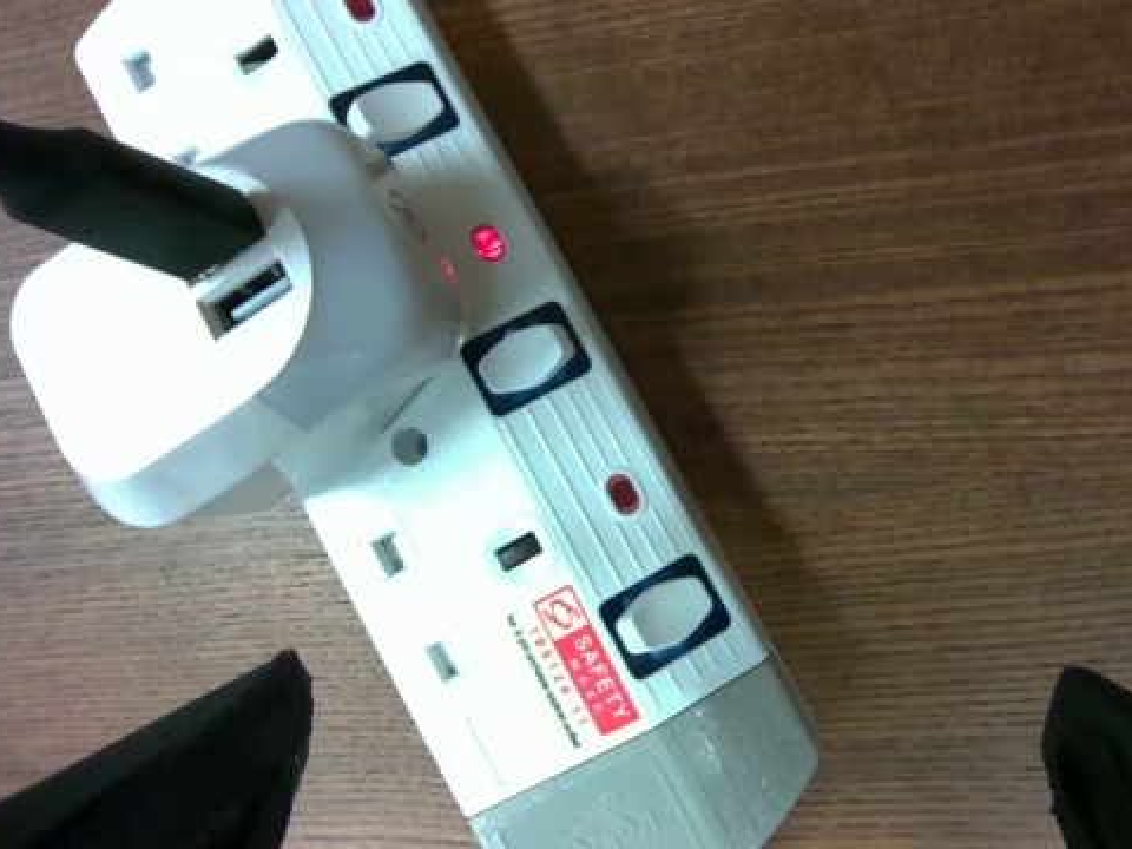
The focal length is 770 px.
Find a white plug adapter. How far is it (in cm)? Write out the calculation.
Location: (211, 378)
Opposite edges: (60, 444), (421, 221)
Span in pixels = sqrt((421 - 60)^2 + (444 - 221)^2) = 424 px
Actual span ≈ 6.7 cm
Depth = focal length * actual span / span in pixels = 770 * 6.7 / 424 = 12.2 cm
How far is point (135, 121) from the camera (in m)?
0.15
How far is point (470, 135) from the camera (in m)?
0.15
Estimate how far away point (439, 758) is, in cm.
14.2
